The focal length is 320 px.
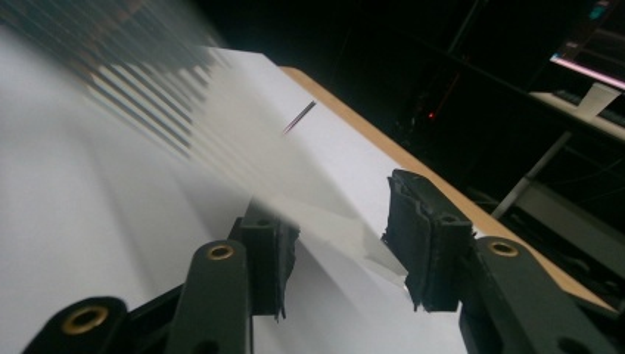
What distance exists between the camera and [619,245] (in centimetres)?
129.5

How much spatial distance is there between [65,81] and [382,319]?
39.6 centimetres

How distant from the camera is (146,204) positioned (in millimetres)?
249

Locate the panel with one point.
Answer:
(111, 95)

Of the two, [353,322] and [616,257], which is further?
[616,257]

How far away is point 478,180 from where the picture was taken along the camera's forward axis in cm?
190.1

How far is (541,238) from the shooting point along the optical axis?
1780 mm

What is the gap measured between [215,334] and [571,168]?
1.974m

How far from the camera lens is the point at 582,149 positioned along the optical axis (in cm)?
149.9

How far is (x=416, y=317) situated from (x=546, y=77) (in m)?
1.617

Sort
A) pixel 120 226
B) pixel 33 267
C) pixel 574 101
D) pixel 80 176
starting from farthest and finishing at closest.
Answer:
pixel 574 101
pixel 80 176
pixel 120 226
pixel 33 267

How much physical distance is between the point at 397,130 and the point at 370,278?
65.52 inches

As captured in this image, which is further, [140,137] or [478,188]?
[478,188]

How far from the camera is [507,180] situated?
1789 millimetres

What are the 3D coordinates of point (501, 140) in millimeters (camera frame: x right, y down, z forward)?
(1033, -195, 1732)

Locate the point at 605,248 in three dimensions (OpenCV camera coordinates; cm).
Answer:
(122.3, 30.0, 132.8)

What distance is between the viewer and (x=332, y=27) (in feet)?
5.359

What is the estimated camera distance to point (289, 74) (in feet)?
2.204
